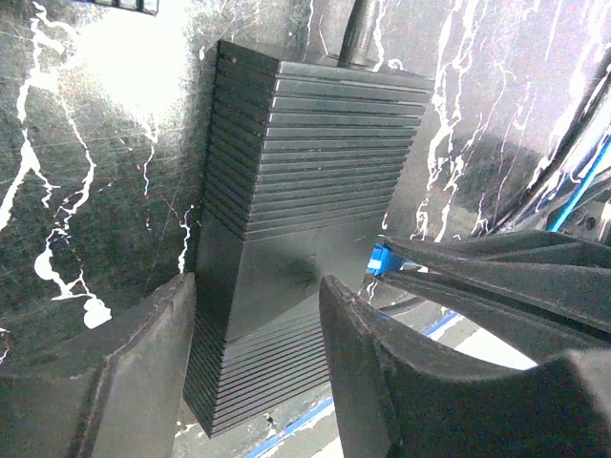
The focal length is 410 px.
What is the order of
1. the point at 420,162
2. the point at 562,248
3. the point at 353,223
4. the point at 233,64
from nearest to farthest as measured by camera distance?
the point at 233,64
the point at 353,223
the point at 562,248
the point at 420,162

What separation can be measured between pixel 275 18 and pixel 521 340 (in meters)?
0.14

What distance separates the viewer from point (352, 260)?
0.527ft

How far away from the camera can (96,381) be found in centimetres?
5.7

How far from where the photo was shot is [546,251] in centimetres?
18.4

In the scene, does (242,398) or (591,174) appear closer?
(242,398)

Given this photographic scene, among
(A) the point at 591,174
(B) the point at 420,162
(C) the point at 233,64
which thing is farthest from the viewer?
(A) the point at 591,174

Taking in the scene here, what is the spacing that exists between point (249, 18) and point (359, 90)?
0.121ft

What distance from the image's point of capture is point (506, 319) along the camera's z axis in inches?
6.47

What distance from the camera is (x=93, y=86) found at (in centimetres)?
9.6

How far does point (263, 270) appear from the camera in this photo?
0.13 m

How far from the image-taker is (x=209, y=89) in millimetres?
117

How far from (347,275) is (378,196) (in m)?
0.03

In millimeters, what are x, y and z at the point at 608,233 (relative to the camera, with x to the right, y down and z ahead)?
(132, 2, 195)

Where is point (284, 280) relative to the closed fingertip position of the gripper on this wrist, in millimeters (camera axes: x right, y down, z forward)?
(11, -2, -7)

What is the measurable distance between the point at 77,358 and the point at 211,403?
9.3cm

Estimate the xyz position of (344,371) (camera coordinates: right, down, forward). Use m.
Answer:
(0.009, 0.035, 0.103)

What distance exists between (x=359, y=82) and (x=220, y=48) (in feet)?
0.13

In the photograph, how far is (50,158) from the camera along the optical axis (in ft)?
0.32

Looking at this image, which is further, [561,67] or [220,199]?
[561,67]

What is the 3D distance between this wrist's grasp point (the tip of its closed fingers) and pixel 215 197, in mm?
37

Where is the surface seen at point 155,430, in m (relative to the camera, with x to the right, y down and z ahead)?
(-0.034, 0.045, 0.089)

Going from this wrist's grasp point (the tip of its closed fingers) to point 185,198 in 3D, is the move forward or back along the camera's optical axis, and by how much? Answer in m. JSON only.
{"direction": "back", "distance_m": 0.019}

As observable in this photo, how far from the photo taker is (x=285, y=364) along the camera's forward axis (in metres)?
0.17

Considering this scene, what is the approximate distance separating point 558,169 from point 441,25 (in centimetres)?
21.3

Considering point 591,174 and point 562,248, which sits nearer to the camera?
point 562,248

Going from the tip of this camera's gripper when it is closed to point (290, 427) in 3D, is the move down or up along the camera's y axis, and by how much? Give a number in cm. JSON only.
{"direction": "down", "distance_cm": 10.8}
